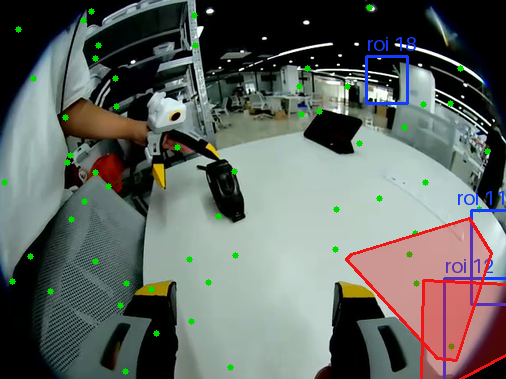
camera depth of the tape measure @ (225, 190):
26.5 centimetres
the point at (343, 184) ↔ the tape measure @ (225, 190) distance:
26.2 centimetres
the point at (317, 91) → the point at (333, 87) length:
63.5 centimetres
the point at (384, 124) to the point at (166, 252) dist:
576.1 centimetres
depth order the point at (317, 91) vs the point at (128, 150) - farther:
The point at (317, 91)
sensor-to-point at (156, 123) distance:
25.9 centimetres
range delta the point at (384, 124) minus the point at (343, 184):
321.3 centimetres
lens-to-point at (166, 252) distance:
23.7 centimetres
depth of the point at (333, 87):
425.9 centimetres
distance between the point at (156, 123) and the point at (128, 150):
100.4 centimetres
